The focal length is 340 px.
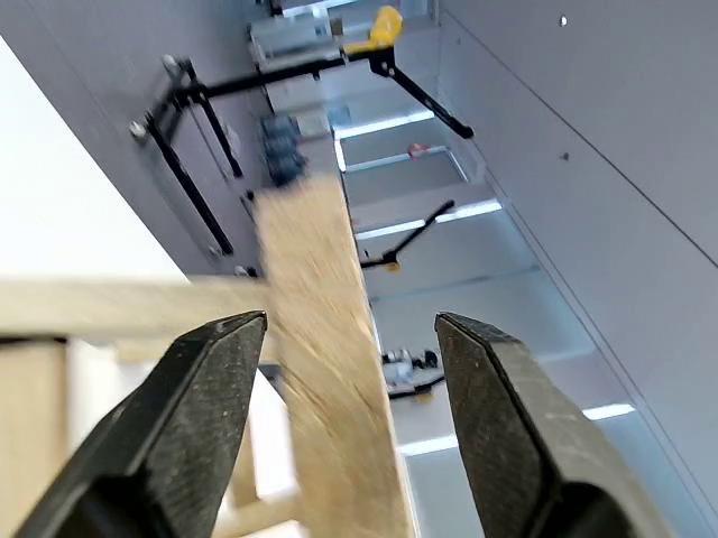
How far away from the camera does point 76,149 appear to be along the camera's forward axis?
30.6 centimetres

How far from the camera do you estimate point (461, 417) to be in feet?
0.262

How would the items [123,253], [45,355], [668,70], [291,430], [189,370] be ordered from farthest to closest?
[668,70] > [123,253] > [45,355] > [291,430] > [189,370]

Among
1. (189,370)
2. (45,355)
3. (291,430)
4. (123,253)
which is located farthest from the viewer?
(123,253)

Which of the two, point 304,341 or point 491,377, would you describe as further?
point 304,341

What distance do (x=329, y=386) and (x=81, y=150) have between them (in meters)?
0.361

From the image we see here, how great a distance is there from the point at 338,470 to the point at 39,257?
0.291 metres

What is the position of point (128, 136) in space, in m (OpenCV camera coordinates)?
(-1.071, -0.728, 1.579)

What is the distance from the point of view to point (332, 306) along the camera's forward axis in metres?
0.106

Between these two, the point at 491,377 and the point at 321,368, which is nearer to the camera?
the point at 491,377

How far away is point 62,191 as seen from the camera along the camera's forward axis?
28.3cm

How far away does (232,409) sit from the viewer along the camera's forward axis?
0.264ft

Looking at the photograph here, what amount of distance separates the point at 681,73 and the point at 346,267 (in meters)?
2.295

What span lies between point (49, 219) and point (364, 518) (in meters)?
0.323

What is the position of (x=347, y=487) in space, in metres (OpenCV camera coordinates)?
(-0.003, 0.051, 0.090)

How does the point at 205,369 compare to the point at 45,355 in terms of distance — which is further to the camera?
the point at 45,355

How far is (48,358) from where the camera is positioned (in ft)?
0.791

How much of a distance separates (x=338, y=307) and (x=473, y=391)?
0.157 feet

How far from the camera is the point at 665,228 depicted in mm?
1794

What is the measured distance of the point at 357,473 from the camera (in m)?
0.091

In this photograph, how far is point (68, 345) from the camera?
0.851 feet

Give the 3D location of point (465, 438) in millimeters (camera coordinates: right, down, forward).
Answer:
(24, 34, 79)

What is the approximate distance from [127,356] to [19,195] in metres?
0.152
